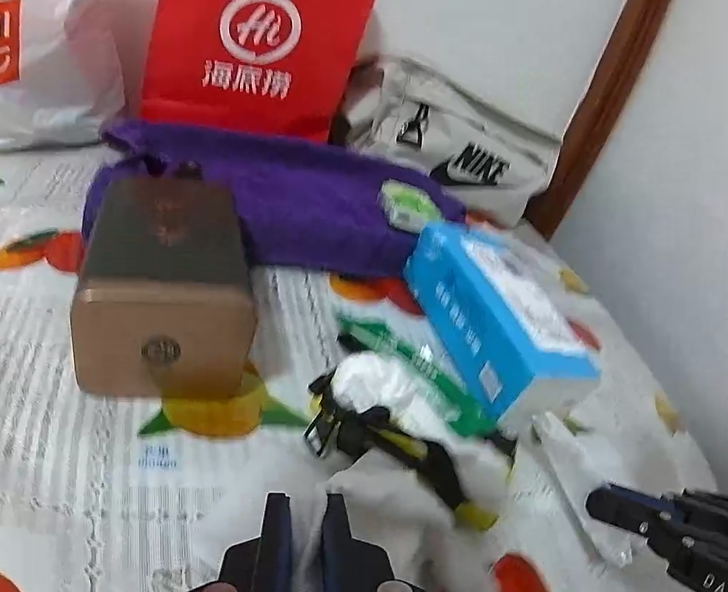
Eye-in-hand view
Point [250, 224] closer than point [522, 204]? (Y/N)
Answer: Y
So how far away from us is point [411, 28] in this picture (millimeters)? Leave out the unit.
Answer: 580
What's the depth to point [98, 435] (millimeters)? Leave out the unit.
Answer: 162
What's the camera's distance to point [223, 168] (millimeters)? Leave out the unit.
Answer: 424
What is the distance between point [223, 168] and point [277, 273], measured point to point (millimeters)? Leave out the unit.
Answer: 179
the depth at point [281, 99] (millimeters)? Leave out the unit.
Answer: 472
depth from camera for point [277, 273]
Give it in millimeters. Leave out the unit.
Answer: 313
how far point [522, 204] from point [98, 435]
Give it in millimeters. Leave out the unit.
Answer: 643
